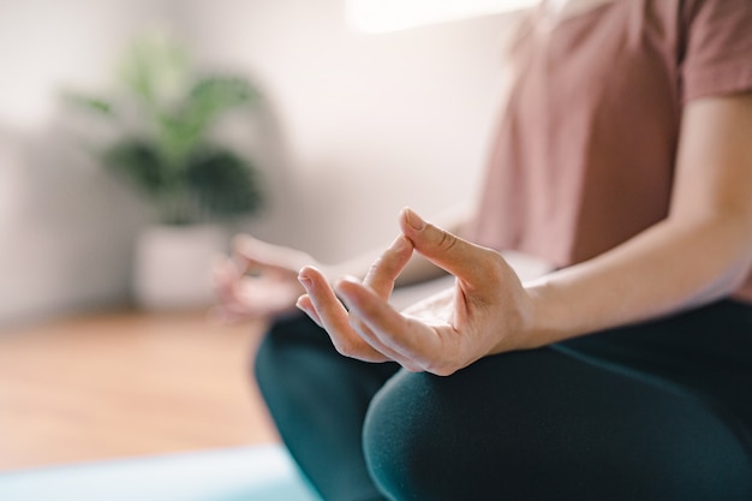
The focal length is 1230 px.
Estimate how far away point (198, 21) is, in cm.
352.2
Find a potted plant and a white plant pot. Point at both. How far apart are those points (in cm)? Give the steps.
Potted plant: pixel (175, 163), depth ≈ 325.5 cm
White plant pot: pixel (175, 266), depth ≈ 323.1 cm
Offset across the image ≈ 26.9 cm
Depth offset = 325.5 - 323.1 = 2.4 cm
Straight-line distance = √(offset across the image² + depth offset²) = √(26.9² + 2.4²) = 27.0 cm
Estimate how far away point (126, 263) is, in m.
3.488
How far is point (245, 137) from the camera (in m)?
3.408
